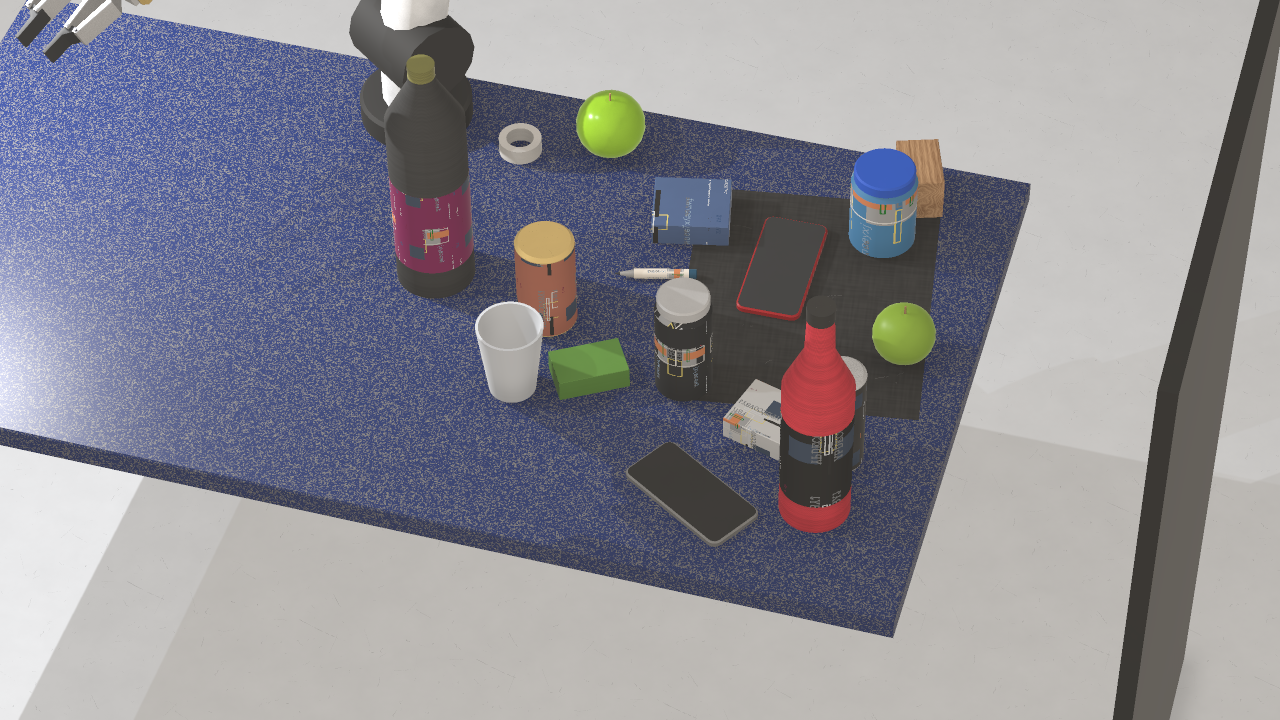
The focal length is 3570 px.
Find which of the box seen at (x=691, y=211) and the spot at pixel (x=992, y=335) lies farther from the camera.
The spot at pixel (x=992, y=335).
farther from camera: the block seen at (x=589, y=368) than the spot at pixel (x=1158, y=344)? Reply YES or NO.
NO.
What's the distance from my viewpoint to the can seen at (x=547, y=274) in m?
Approximately 3.86 meters.
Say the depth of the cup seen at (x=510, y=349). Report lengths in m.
Approximately 3.80 meters.
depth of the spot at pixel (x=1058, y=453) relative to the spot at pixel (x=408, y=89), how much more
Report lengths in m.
Approximately 1.08 meters.
